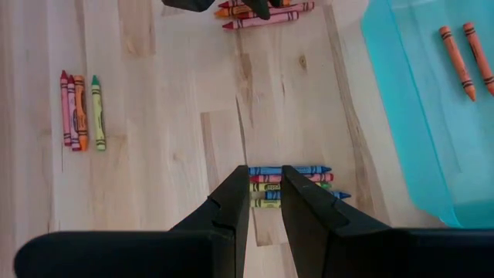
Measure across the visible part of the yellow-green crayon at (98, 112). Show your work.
True span ~ 8.9 cm
Edges: (95, 75), (101, 149)
Apparent span = sqrt((101 - 95)**2 + (149 - 75)**2) = 74 px
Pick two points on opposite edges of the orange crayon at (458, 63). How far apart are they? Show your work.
True span ~ 9.1 cm
Edges: (443, 26), (474, 100)
Apparent span = sqrt((474 - 443)**2 + (100 - 26)**2) = 80 px
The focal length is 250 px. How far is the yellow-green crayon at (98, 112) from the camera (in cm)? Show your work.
Depth = focal length * true span / apparent span = 250 * 8.9 / 74 = 30.1 cm
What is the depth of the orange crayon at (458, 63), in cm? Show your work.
Depth = focal length * true span / apparent span = 250 * 9.1 / 80 = 28.4 cm
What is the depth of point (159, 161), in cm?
28.4
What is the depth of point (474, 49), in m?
0.283
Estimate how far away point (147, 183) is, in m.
0.281
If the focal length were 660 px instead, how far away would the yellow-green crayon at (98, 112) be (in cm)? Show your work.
Depth = focal length * true span / apparent span = 660 * 8.9 / 74 = 79.4 cm
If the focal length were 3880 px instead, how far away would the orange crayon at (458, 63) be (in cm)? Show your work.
Depth = focal length * true span / apparent span = 3880 * 9.1 / 80 = 441.4 cm
